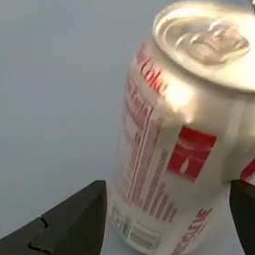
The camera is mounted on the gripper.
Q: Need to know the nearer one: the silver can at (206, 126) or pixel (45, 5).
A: the silver can at (206, 126)
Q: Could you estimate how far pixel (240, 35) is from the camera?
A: around 11.1 centimeters
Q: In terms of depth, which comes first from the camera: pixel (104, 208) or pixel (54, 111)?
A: pixel (104, 208)
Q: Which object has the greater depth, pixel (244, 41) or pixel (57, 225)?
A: pixel (244, 41)
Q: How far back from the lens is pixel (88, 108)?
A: around 25.8 centimeters
